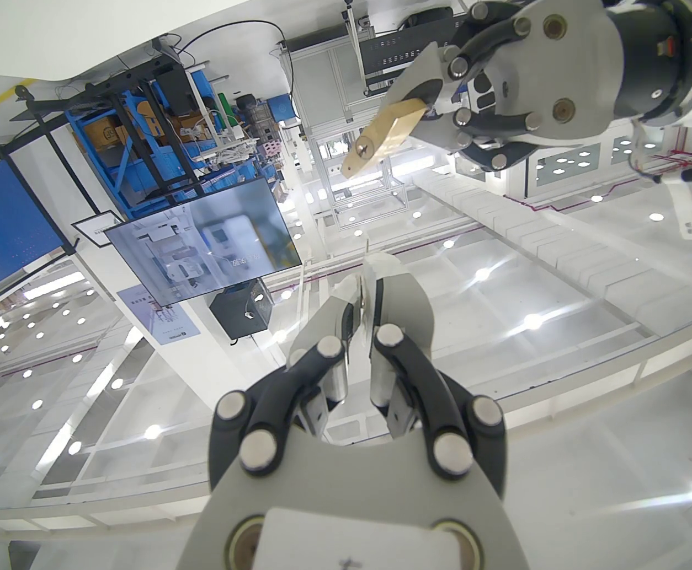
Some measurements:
Report the depth value at the point at (577,43). Measure in feet.
0.3
Using depth, how far is the point at (590,171) from the point at (543,458)? Measure in feet.
17.8
What's the depth of the point at (590,171) in this frame? Measure in feet.
16.3
How far away does the point at (543,458) sit from the point where this was shot? Measure in feet.
10.7
